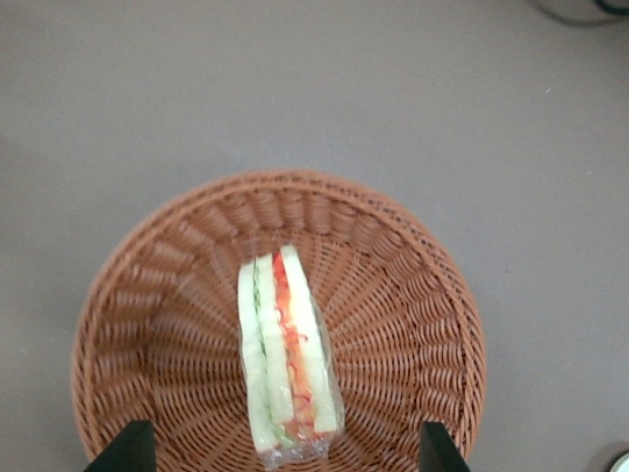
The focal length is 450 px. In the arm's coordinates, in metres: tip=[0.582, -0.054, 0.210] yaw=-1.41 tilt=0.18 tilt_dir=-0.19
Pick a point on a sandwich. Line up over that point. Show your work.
Sandwich: at (286, 349)
Going straight down, the gripper lands at: (291, 379)
Error right in the image ~ -0.003 m
Error up in the image ~ 0.016 m
Image right, in the arm's axes = (cos(yaw), sin(yaw)) = (cos(-1.41), sin(-1.41)) = (0.160, -0.987)
Image up, in the arm's axes = (-sin(yaw), cos(yaw)) = (0.987, 0.160)
Move = error right * image right + error up * image up = -0.003 * (0.160, -0.987) + 0.016 * (0.987, 0.160) = (0.015, 0.006) m
Target = tip + move = (0.582, -0.054) + (0.015, 0.006) = (0.597, -0.048) m
Length of the move = sqrt(0.015**2 + 0.006**2) = 0.016 m
Lined up before moving (within 0.02 m)? 0.016 < 0.02, so yes
